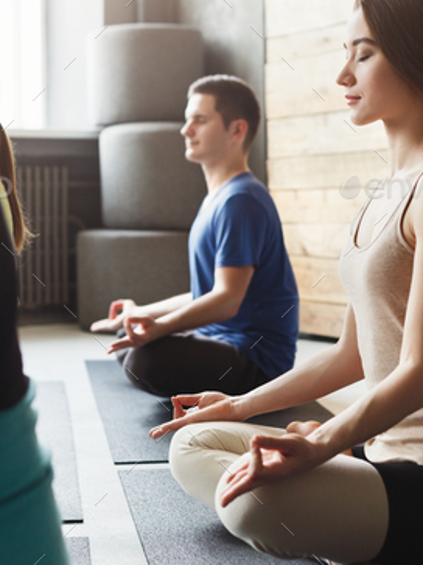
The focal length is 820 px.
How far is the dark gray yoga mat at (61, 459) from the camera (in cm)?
219.3
